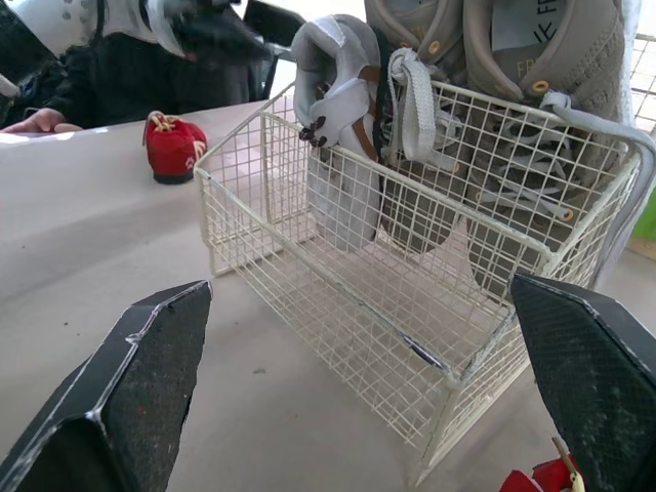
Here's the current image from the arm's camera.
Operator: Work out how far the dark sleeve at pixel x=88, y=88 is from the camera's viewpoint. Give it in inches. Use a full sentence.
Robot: Seen from the camera, the dark sleeve at pixel x=88, y=88 lies at a depth of 34.6in.
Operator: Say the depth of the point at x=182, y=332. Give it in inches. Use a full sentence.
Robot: Seen from the camera, the point at x=182, y=332 lies at a depth of 3.3in.
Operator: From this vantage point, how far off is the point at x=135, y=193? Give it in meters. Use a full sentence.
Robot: The camera is separated from the point at x=135, y=193 by 0.488m.
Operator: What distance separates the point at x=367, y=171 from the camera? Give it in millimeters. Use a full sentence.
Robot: The camera is separated from the point at x=367, y=171 by 270mm.
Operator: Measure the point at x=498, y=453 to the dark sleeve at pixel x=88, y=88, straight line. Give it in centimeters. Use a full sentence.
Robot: Measured point to point, the point at x=498, y=453 and the dark sleeve at pixel x=88, y=88 are 101.6cm apart.
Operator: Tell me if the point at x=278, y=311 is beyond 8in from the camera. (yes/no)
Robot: yes
